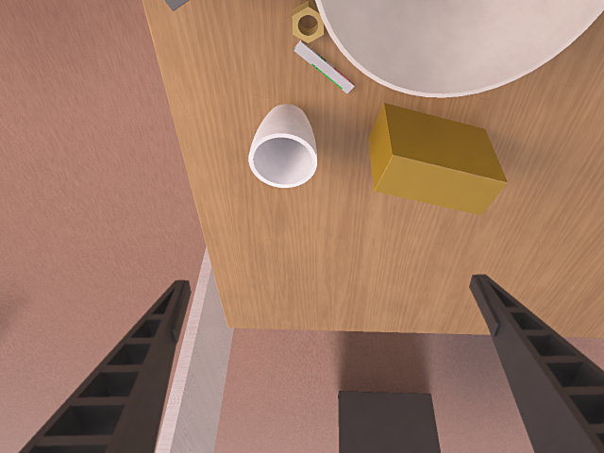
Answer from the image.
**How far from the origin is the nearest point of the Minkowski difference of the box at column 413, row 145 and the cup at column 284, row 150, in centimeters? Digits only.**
5.4

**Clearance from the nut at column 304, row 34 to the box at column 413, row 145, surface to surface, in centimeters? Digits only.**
9.2

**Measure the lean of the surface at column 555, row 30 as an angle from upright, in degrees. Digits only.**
9

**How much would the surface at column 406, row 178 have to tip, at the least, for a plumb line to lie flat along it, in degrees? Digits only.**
90

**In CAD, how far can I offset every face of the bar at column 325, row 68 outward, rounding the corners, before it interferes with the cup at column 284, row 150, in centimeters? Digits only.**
4.0

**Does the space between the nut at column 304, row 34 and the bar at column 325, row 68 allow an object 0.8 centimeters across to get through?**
No

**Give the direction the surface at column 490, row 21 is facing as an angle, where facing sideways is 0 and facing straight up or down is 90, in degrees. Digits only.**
34

